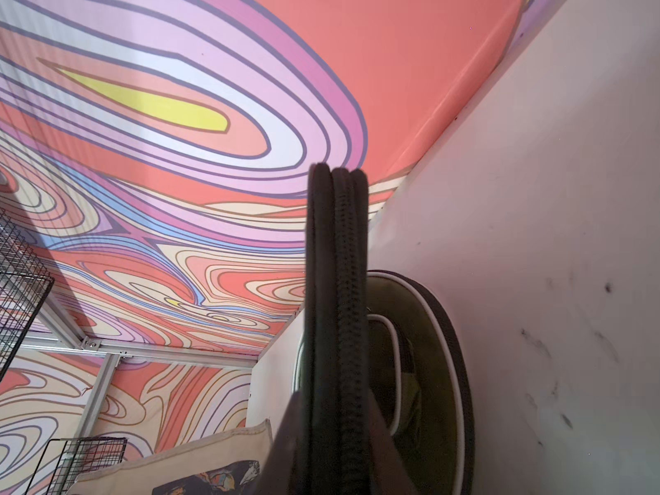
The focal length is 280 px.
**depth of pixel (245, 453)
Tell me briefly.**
404 mm from the camera.

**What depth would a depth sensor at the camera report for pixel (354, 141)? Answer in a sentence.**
It's about 280 mm away.

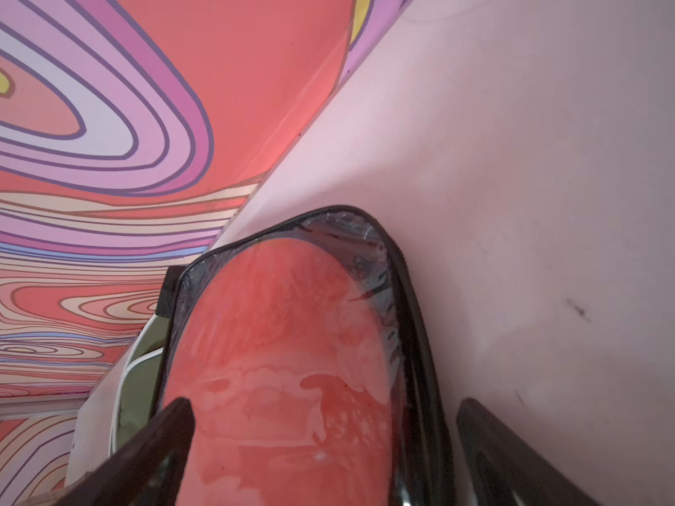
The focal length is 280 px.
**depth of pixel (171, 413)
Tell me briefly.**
79 mm from the camera.

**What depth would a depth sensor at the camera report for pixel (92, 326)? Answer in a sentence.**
It's about 447 mm away.

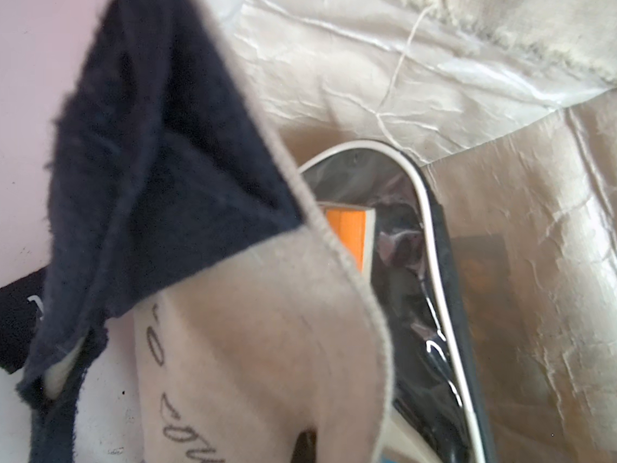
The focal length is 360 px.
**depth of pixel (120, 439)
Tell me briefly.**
194 mm from the camera.

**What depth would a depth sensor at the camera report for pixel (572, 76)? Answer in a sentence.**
It's about 126 mm away.

